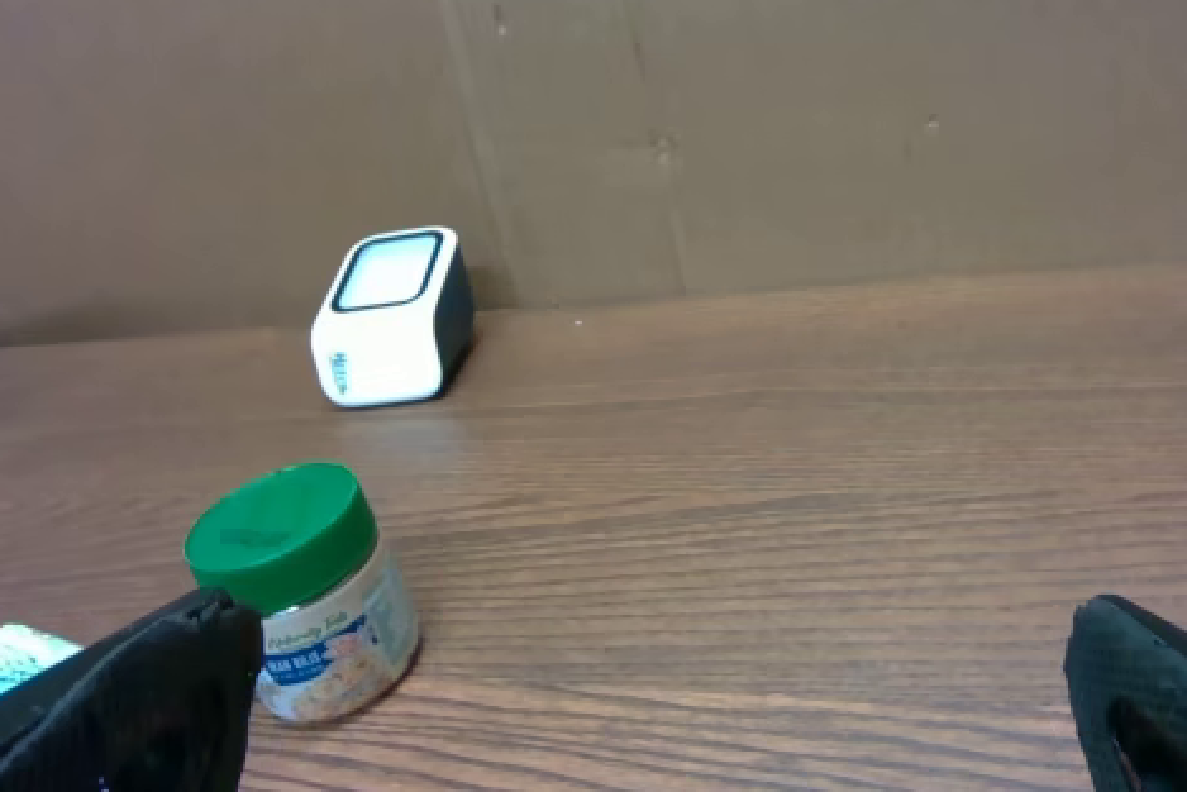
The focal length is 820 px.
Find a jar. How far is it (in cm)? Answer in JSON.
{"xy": [284, 542], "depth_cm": 29.9}
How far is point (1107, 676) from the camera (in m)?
0.086
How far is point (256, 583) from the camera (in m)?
0.291
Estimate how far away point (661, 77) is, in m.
0.587
